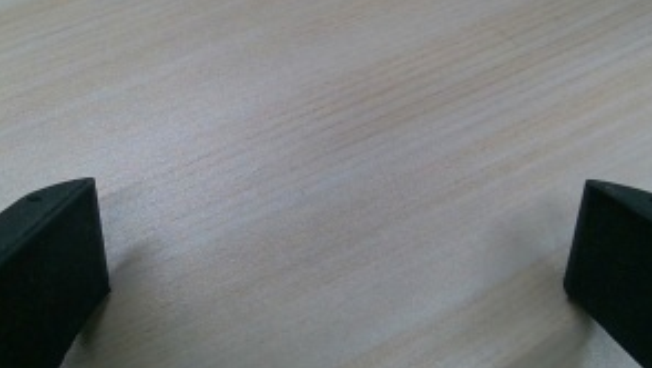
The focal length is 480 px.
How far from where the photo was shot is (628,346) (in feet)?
0.260

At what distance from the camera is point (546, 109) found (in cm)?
12.2

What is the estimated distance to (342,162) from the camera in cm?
11.2

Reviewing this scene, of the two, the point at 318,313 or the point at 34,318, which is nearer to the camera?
the point at 34,318

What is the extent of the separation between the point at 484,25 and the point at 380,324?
0.085 meters

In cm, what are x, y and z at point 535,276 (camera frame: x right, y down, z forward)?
(4.3, 1.9, 10.4)

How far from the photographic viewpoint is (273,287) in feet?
0.325

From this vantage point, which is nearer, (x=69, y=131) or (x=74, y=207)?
(x=74, y=207)

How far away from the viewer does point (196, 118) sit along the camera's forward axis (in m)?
0.114

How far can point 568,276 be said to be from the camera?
102mm

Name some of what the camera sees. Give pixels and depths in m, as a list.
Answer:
- table (265,41): 0.125 m

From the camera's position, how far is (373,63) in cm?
12.4

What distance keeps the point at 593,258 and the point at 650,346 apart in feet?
0.051

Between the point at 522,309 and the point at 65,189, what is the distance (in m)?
0.090

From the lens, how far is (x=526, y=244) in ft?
0.351

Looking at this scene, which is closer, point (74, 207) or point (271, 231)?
point (74, 207)

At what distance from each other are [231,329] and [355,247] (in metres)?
0.031

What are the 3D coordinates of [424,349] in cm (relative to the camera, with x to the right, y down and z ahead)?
(1.9, 3.2, 9.6)
